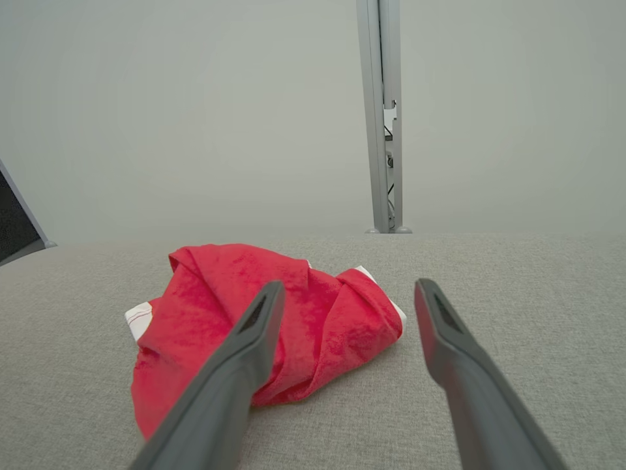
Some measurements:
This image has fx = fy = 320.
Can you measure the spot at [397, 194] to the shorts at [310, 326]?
It comes to 0.538 m.
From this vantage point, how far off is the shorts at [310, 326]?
Roughly 0.213 m from the viewpoint.
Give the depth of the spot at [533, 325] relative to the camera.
Roughly 0.234 m from the viewpoint.
